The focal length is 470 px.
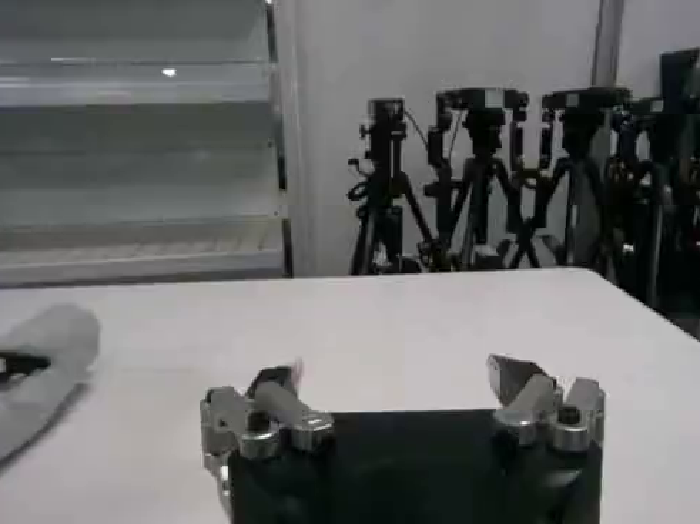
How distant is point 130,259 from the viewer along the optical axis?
3.564 feet

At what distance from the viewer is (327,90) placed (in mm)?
1538

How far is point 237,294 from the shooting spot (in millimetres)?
683

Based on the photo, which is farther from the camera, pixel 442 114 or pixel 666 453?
pixel 442 114

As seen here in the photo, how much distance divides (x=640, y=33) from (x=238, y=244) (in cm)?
155.9

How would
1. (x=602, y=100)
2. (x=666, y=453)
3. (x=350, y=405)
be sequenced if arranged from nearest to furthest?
(x=666, y=453), (x=350, y=405), (x=602, y=100)

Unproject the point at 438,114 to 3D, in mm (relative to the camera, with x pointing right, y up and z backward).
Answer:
(220, 364, -1160)

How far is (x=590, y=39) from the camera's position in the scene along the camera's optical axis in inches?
62.83

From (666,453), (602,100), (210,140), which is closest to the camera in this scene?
(666,453)

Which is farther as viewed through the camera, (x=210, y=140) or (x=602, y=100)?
(x=210, y=140)

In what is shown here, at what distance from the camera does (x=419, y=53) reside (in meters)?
1.550

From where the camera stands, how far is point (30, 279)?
3.542 ft

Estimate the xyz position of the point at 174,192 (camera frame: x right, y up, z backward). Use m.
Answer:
(-0.507, 0.200, -1.418)

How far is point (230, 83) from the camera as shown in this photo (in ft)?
3.355

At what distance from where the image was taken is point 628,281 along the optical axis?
4.036 feet

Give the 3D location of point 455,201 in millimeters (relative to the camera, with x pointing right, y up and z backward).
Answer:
(282, 160, -1242)

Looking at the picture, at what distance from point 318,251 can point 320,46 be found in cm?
65.9

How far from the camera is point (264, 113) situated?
1.368m

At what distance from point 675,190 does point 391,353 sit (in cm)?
113.2

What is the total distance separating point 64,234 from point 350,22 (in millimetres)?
1045

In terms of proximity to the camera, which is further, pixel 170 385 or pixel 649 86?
pixel 649 86

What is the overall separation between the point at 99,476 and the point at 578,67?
71.46 inches

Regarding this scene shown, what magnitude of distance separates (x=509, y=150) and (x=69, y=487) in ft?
4.326
